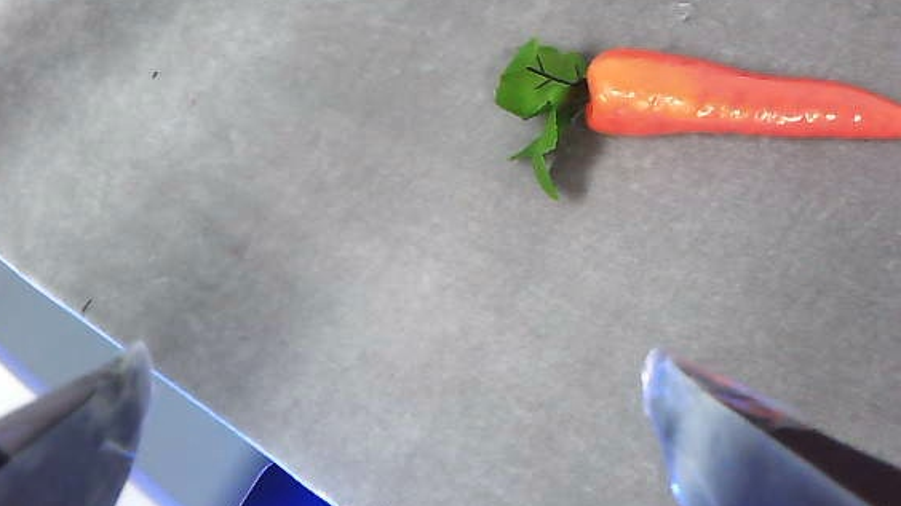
Query: Vertical misalignment, gripper frame, to the carrot near column 644, row 93: how much and which way?
Result: Aligning the fingers with the carrot near column 644, row 93, as seen in the wrist camera, takes a vertical move of 13 millimetres up.
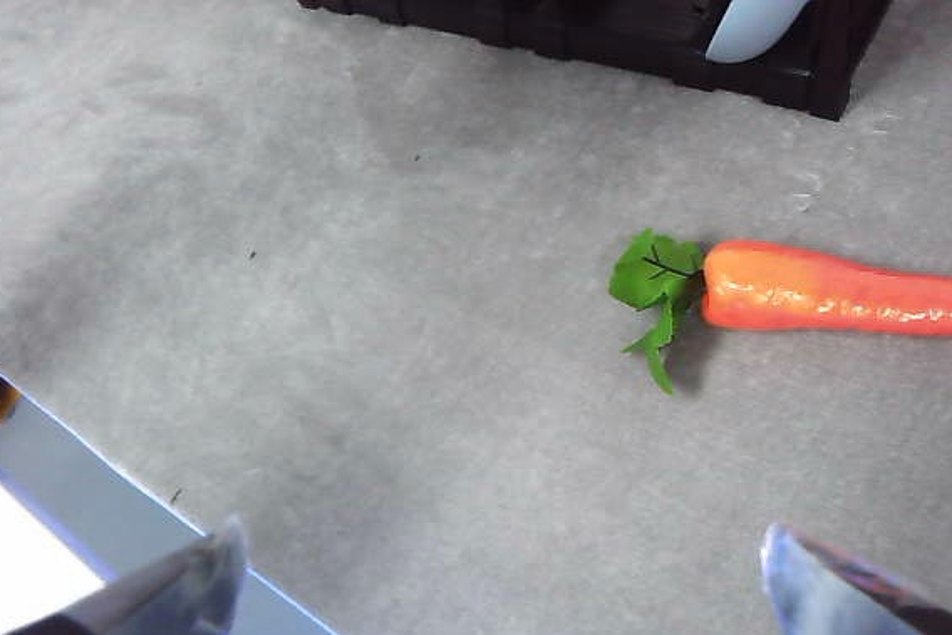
Query: Vertical misalignment, gripper frame, to the black rack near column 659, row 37: how much and which way?
Result: Aligning the fingers with the black rack, as seen in the wrist camera, takes a vertical move of 107 millimetres up.
